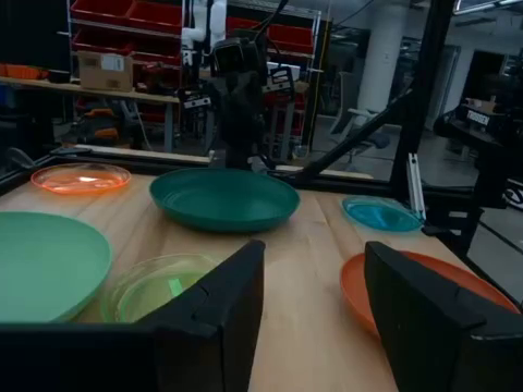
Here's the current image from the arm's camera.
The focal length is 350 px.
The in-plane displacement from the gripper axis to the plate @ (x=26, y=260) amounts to 308 mm left and 145 mm down.
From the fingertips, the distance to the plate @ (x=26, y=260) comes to 423 mm.
